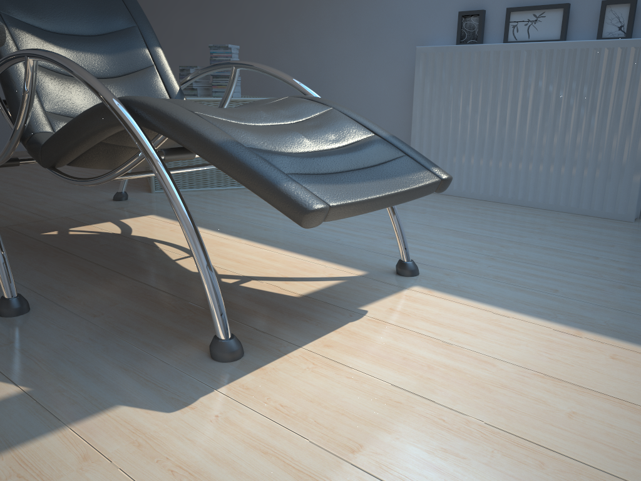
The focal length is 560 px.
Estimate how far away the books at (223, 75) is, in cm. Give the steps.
Opposite edges: (220, 44), (221, 97)
Physical span ≈ 30.9 cm
Span in the image = √((221 - 220)² + (97 - 44)²) = 53 px
Distance = focal length × physical span / span in the image = 560 × 30.9 / 53 = 326.5 cm
